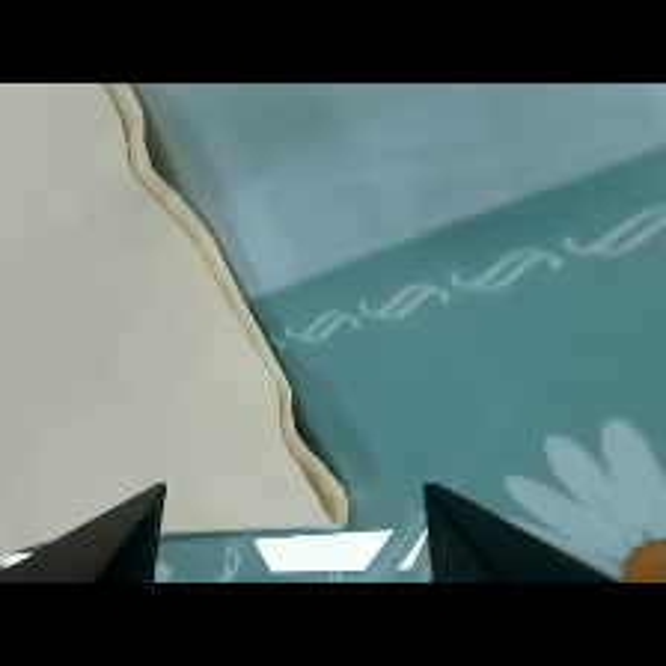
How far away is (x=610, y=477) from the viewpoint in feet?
0.704

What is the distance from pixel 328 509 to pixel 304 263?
0.368ft

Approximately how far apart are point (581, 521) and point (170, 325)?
180 mm

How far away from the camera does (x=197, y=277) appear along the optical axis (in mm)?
278

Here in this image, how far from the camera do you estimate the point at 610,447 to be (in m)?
0.212

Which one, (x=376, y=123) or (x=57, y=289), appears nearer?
(x=376, y=123)

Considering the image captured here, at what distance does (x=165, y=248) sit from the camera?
11.05 inches

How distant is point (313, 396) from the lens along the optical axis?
273 mm

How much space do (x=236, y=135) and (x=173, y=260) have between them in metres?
0.064

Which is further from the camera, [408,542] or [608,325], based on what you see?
[408,542]

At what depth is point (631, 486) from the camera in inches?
8.36

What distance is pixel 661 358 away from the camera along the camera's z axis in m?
0.193

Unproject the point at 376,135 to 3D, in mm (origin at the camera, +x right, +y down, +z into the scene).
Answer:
(27, -72, 209)

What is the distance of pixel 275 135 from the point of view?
229 millimetres

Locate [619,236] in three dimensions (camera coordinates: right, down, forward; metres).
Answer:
(0.089, -0.036, 0.185)

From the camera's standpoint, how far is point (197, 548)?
0.366 m

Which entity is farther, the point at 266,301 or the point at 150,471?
the point at 150,471

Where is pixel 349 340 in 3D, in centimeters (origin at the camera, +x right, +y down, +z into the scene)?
(2.2, -1.1, 25.0)

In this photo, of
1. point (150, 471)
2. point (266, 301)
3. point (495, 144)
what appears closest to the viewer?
point (495, 144)

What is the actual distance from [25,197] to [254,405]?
14.4 cm

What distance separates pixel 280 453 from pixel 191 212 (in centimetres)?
10.9

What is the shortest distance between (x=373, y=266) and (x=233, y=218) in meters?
0.058

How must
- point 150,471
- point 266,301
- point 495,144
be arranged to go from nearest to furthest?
point 495,144 < point 266,301 < point 150,471
